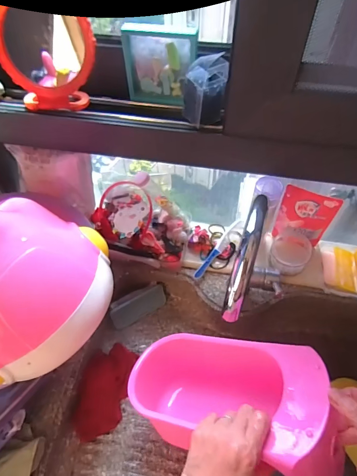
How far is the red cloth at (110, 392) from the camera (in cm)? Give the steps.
Opposite edges: (117, 343), (89, 441)
True size ≈ 20.6 cm
Size in the image = sqrt((117 - 89)^2 + (441 - 343)^2) = 102 px
Focal length ≈ 320 px
Depth = focal length * true size / size in the image = 320 * 20.6 / 102 = 64.6 cm
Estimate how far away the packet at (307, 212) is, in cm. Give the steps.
Opposite edges: (279, 204), (333, 220)
True size ≈ 12.2 cm
Size in the image = sqrt((333 - 279)^2 + (220 - 204)^2) = 56 px
Depth = focal length * true size / size in the image = 320 * 12.2 / 56 = 69.7 cm
